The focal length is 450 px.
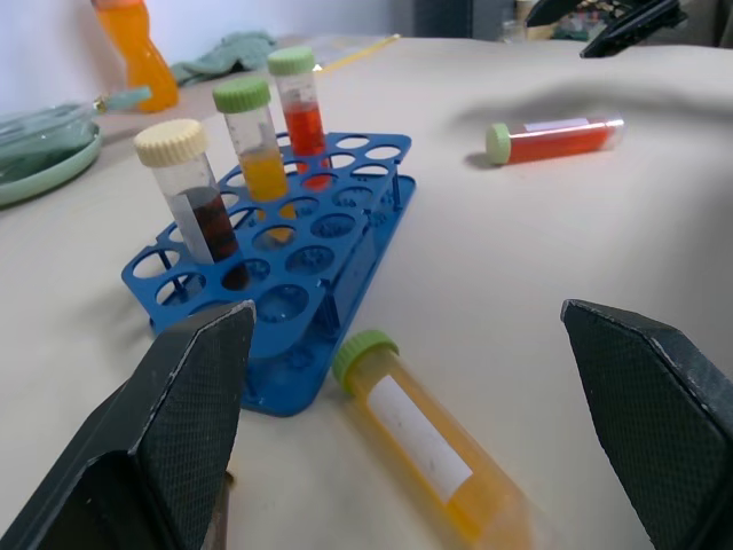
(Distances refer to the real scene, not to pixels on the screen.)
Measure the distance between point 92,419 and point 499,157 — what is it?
0.39 meters

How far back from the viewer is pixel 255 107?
270 mm

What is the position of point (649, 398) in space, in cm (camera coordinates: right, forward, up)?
(4.5, 7.1, -1.9)

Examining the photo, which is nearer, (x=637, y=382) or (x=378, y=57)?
(x=637, y=382)

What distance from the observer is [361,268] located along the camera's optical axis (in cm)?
28.4

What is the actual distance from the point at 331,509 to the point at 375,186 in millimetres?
197

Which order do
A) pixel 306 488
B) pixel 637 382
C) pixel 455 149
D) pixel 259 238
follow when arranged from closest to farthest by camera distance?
pixel 637 382 → pixel 306 488 → pixel 259 238 → pixel 455 149

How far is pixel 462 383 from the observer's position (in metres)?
0.23

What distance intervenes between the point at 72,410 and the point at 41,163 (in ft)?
1.18

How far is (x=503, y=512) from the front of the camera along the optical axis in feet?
0.53

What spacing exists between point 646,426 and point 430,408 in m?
0.12

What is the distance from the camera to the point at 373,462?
0.20m

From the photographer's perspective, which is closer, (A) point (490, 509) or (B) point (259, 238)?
(A) point (490, 509)

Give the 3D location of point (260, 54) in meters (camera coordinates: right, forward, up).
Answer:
(-0.185, 0.775, 0.385)

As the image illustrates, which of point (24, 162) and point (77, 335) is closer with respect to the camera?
point (77, 335)

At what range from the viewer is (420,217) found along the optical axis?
0.35 metres

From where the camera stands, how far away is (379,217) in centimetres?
34.7

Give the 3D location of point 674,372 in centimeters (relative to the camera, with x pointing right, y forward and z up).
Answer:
(4.5, 6.7, -1.4)

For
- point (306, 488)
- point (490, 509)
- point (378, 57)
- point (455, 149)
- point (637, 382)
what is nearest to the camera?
point (637, 382)

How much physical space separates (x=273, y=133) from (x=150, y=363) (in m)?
0.25

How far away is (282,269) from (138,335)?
0.369ft

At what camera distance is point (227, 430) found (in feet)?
0.27

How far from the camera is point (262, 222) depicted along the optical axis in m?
0.29
